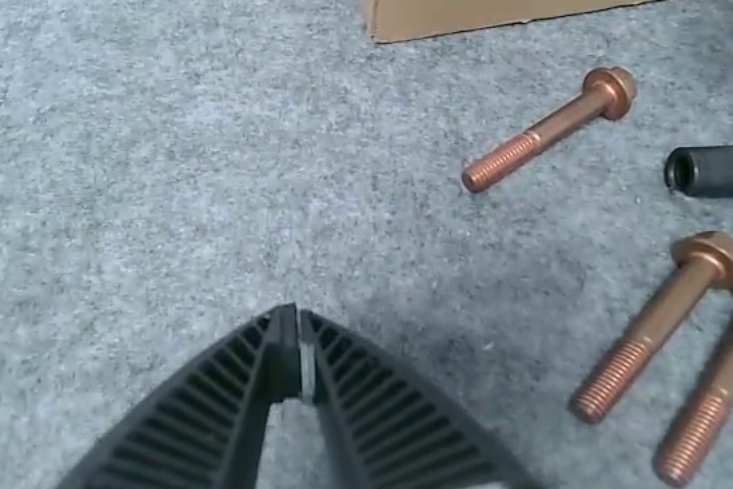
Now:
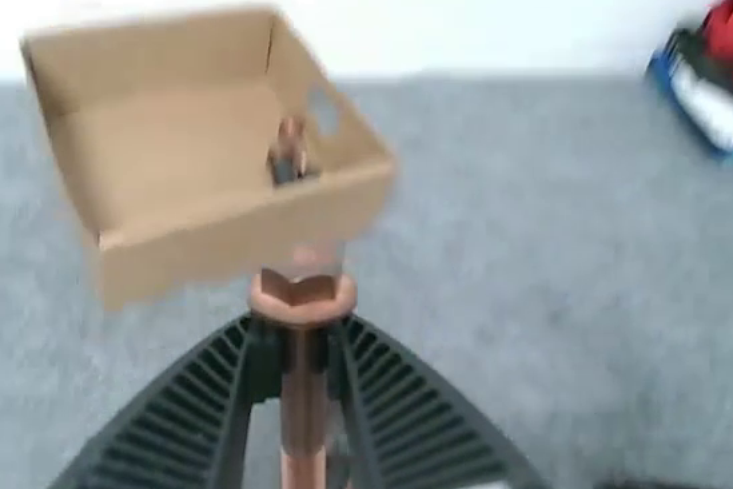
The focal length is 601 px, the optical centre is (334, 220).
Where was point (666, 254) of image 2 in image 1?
out of view
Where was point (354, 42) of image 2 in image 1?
out of view
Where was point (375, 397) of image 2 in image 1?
on the gripper
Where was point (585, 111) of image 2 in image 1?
out of view
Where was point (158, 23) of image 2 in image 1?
out of view
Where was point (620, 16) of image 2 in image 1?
out of view
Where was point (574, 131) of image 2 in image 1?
out of view
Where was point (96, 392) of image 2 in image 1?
[352, 135]
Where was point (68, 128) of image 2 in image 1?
out of view
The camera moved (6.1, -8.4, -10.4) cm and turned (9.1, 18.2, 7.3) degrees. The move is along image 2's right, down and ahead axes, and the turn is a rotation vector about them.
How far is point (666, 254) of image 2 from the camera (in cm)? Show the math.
In image 1: out of view, so can't triangulate
Depth by eye ≈ 48.5 cm
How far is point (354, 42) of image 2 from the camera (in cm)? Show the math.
In image 1: out of view, so can't triangulate
Depth by eye ≈ 53.4 cm
